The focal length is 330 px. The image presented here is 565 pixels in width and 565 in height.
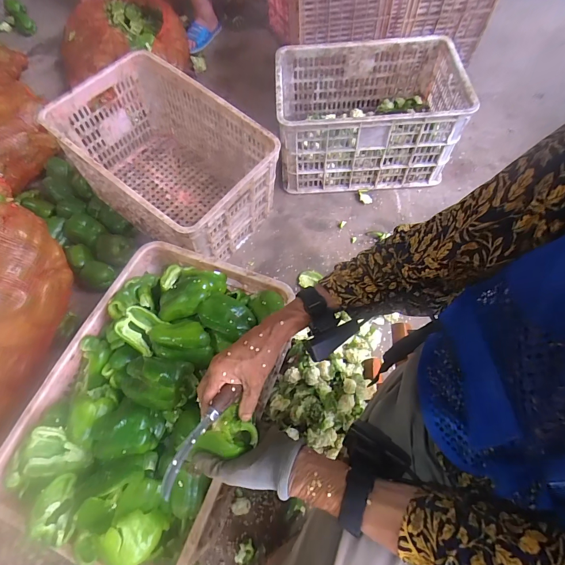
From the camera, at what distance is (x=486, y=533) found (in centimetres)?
28.1

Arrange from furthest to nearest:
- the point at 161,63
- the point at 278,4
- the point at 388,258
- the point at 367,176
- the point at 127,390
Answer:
the point at 278,4 → the point at 367,176 → the point at 161,63 → the point at 127,390 → the point at 388,258

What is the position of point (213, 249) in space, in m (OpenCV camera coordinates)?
(-0.202, -0.095, 0.970)

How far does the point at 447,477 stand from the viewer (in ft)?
1.223

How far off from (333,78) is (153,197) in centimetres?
79.5

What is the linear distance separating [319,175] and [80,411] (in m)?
0.958

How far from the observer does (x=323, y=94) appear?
1.272 m

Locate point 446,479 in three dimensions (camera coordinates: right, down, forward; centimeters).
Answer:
(18.3, 22.0, 37.2)

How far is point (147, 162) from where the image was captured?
1.269 metres

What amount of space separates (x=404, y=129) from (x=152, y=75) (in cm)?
79.9

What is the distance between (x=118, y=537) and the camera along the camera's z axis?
45.7cm

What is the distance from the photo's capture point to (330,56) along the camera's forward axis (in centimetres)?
119.9

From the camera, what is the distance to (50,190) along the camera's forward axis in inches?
47.89

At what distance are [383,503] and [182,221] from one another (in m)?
1.012

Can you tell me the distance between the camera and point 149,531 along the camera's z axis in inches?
18.80

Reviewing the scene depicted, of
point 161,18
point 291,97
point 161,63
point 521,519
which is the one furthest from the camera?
point 161,18

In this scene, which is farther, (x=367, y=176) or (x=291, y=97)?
(x=291, y=97)

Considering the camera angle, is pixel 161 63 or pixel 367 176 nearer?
pixel 161 63

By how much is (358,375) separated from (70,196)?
1.194 m

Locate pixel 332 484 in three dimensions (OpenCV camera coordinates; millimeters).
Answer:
(53, 212, 351)

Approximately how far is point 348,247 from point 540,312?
824 millimetres

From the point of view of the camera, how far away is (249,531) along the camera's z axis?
0.758m
